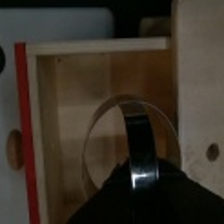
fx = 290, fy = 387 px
(1) Which one is closer up, the point at x=57, y=68 or the point at x=206, y=93?
Solution: the point at x=206, y=93
(2) What is the distance between the camera and the point at x=204, y=124? Roughly is fine. Don't use digits.
Solution: seventeen centimetres
(3) Distance of the point at x=26, y=55 from the lens? Roughly is fine. Don't use digits.
Solution: seventeen centimetres
(4) Depth check: which is nearer the camera, the point at x=11, y=153 or the point at x=55, y=57?
Solution: the point at x=11, y=153
(5) From the point at x=55, y=57, how far is the point at x=26, y=55? Roughly is fine. Don't use digits.
Solution: nine centimetres
(6) Find the distance between the point at x=49, y=161 and the camera. Roughly is fine. Don't use digits.
Solution: twenty centimetres
